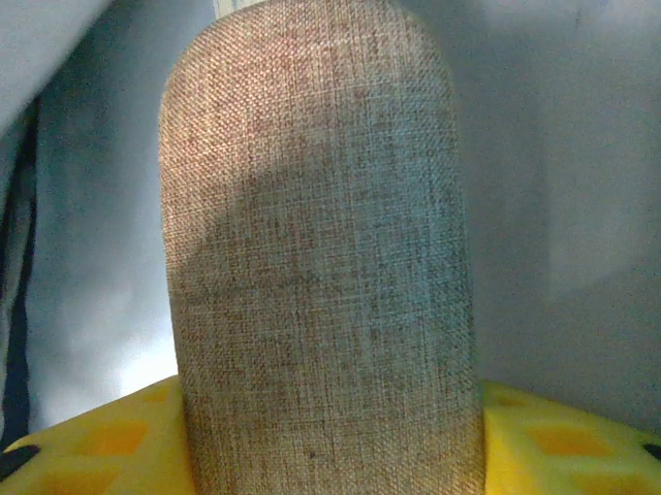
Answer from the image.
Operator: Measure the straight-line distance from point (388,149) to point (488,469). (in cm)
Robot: The distance is about 6.3 centimeters.
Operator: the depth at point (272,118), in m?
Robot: 0.068 meters.
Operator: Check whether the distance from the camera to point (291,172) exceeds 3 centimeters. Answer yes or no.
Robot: yes
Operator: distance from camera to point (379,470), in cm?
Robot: Point (379,470) sits about 6.6 centimeters away.
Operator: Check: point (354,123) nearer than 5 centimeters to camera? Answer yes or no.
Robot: no
